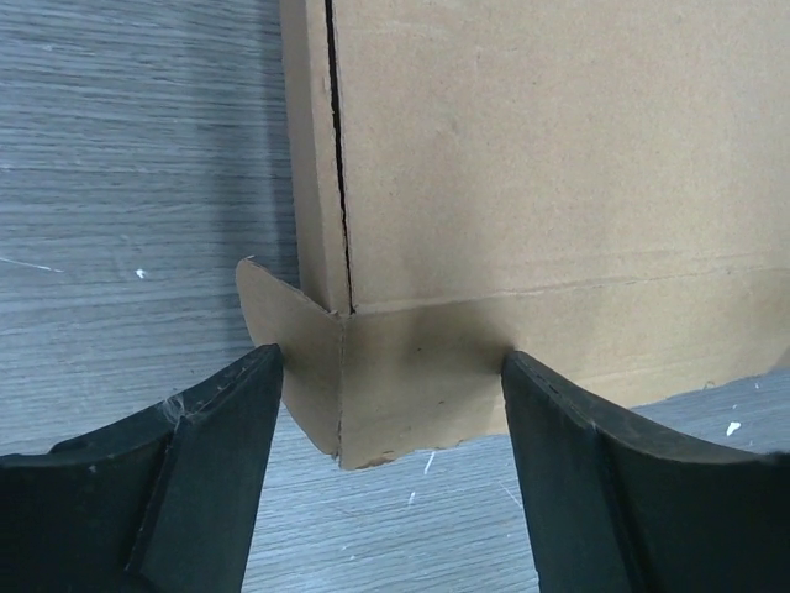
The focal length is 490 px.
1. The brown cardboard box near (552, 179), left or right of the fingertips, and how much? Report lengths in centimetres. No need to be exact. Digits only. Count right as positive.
5
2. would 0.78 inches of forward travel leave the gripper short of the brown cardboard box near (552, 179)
Yes
